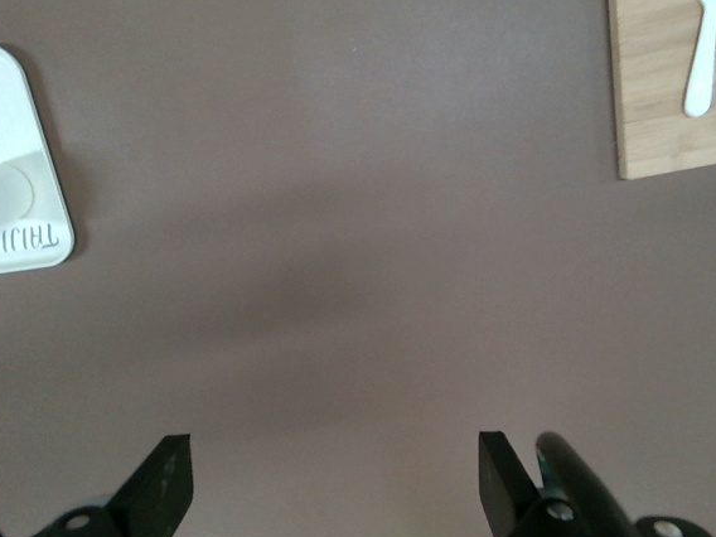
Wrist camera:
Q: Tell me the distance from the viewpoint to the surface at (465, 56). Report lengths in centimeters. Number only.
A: 45.6
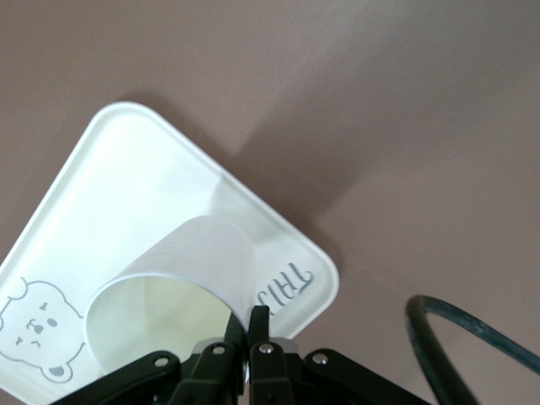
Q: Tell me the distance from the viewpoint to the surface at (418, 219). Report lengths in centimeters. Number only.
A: 24.6
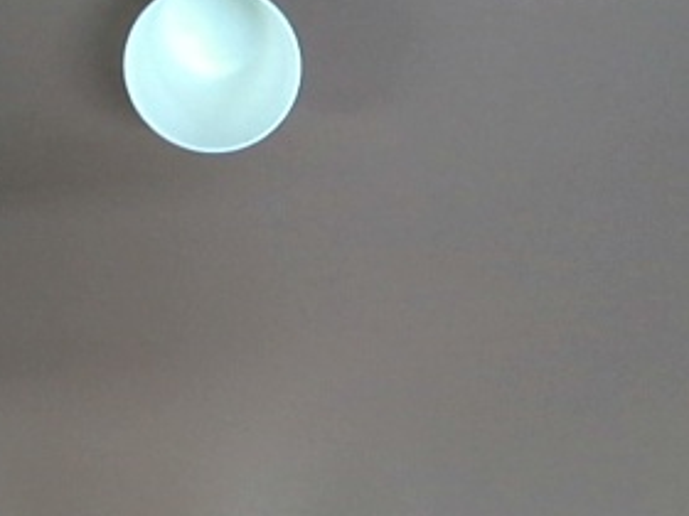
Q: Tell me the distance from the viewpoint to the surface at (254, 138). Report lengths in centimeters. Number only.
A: 42.7
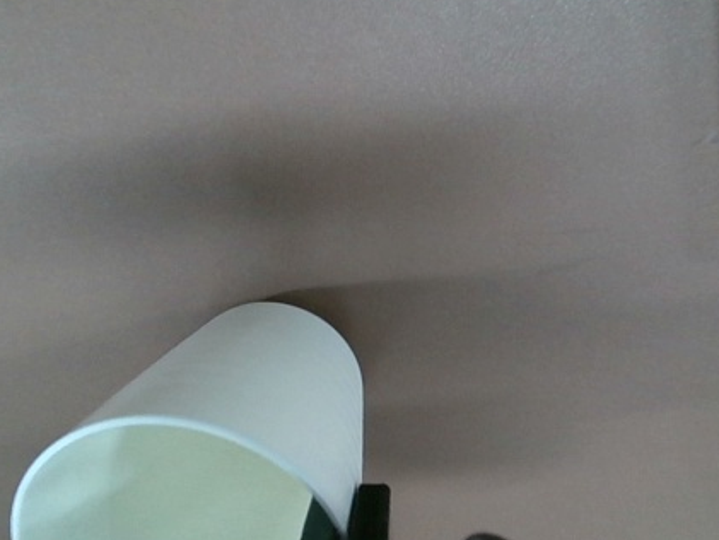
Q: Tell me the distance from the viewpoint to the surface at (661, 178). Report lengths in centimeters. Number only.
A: 19.0
